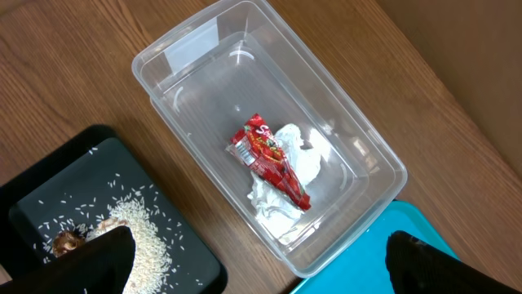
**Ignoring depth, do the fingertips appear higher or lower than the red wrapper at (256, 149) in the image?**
The fingertips are lower in the image.

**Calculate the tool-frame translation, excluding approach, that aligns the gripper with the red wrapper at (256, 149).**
Shift 7mm to the left and 78mm down.

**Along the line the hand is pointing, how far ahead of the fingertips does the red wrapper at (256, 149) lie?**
231mm in the pointing direction.

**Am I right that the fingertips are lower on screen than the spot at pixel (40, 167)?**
Yes.

